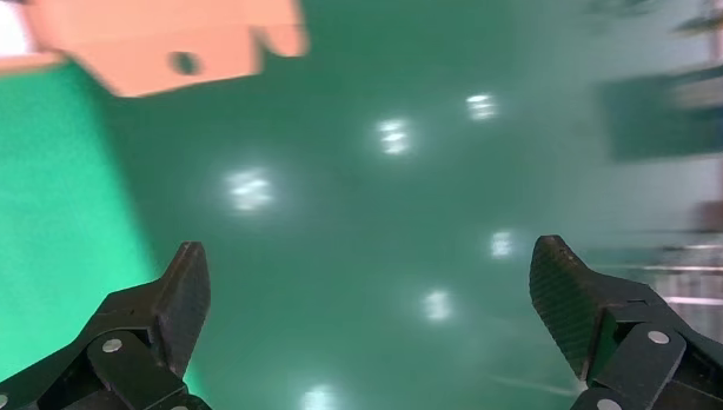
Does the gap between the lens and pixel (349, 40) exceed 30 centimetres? Yep.
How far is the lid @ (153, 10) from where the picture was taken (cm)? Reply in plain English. The camera's distance to the lid @ (153, 10) comes out to 43.3 centimetres.
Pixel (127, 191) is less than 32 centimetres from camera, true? Nope.
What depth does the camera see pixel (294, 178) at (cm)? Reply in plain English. Pixel (294, 178) lies at roughly 50.0 centimetres from the camera.
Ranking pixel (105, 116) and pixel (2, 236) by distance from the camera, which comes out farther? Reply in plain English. Seen from the camera, of pixel (105, 116) and pixel (2, 236) the further one is pixel (105, 116).
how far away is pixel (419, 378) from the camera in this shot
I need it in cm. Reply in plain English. The estimated depth of pixel (419, 378) from the camera is 55.5 centimetres.
